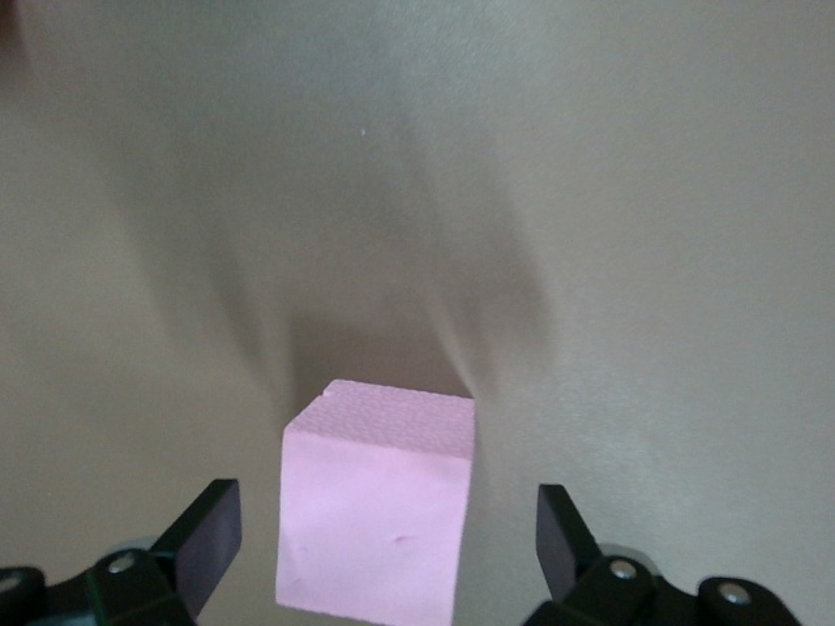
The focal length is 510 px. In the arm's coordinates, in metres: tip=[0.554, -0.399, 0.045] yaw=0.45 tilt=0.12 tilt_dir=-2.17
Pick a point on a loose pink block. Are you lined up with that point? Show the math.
Loose pink block: pixel (376, 513)
Going straight down, the gripper lands at: (389, 509)
Gap right in the image ≈ -0.003 m
Gap up in the image ≈ 0.004 m
Image right, in the arm's axes = (cos(yaw), sin(yaw)) = (cos(0.45), sin(0.45)) = (0.900, 0.435)
Image up, in the arm's axes = (-sin(yaw), cos(yaw)) = (-0.435, 0.900)
Move = gap right · image right + gap up · image up = -0.003 · (0.900, 0.435) + 0.004 · (-0.435, 0.900) = (-0.004, 0.002) m
Goal = tip + move = (0.554, -0.399) + (-0.004, 0.002) = (0.550, -0.397) m
Distance to move = √((-0.004)² + 0.002²) = 0.004 m
Lined up (within 0.02 m)? 0.004 < 0.02, so yes
